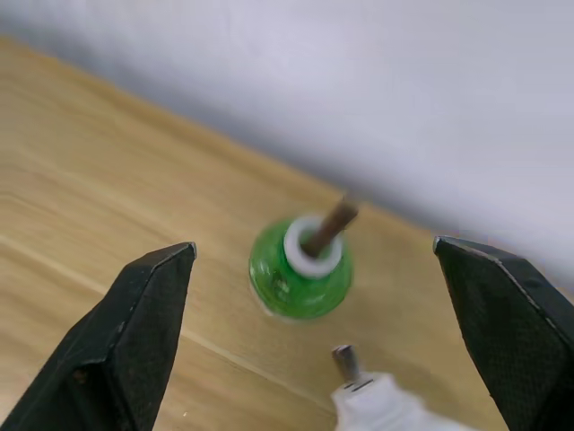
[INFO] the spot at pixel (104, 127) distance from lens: 20 centimetres.
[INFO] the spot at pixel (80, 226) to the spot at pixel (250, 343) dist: 10 centimetres.
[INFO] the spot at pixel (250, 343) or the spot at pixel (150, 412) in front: The spot at pixel (150, 412).
